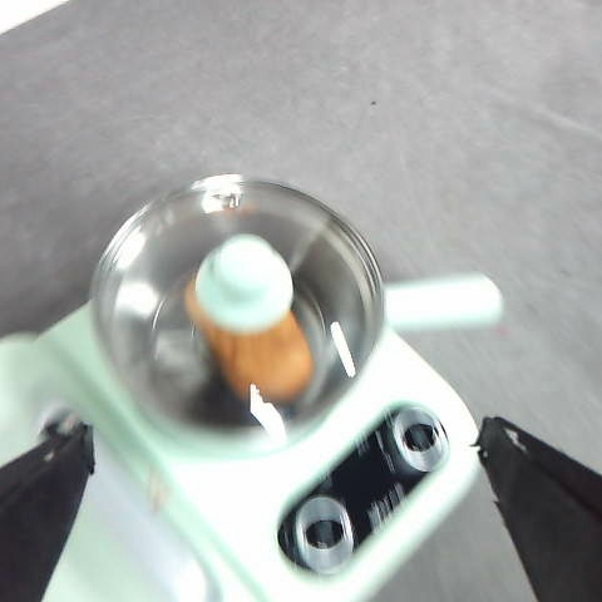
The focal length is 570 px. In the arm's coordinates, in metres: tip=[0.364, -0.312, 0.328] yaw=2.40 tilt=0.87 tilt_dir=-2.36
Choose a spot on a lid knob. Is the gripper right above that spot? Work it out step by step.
Lid knob: pixel (241, 279)
Going straight down, the gripper lands at: (266, 555)
Gap right in the picture ≈ -0.017 m
Gap up in the picture ≈ 0.107 m
Picture right, in the arm's axes = (cos(yaw), sin(yaw)) = (cos(2.40), sin(2.40)) = (-0.737, 0.675)
Picture up, in the arm's axes = (-sin(yaw), cos(yaw)) = (-0.675, -0.737)
Move = gap right × picture right + gap up × picture up = -0.017 × (-0.737, 0.675) + 0.107 × (-0.675, -0.737) = (-0.060, -0.090) m
Goal = tip + move = (0.364, -0.312) + (-0.060, -0.090) = (0.304, -0.402) m
Length of the move = √((-0.060)² + (-0.090)²) = 0.108 m
Lined up (within 0.02 m)? 0.108 ≥ 0.02, so no
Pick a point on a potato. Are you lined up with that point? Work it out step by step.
Potato: pixel (253, 345)
Going straight down, the gripper lands at: (266, 555)
Gap right in the picture ≈ -0.010 m
Gap up in the picture ≈ 0.094 m
Picture right, in the arm's axes = (cos(yaw), sin(yaw)) = (cos(2.40), sin(2.40)) = (-0.737, 0.675)
Picture up, in the arm's axes = (-sin(yaw), cos(yaw)) = (-0.675, -0.737)
Move = gap right × picture right + gap up × picture up = -0.010 × (-0.737, 0.675) + 0.094 × (-0.675, -0.737) = (-0.056, -0.076) m
Goal = tip + move = (0.364, -0.312) + (-0.056, -0.076) = (0.308, -0.388) m
Length of the move = √((-0.056)² + (-0.076)²) = 0.094 m
Lined up (within 0.02 m)? 0.094 ≥ 0.02, so no
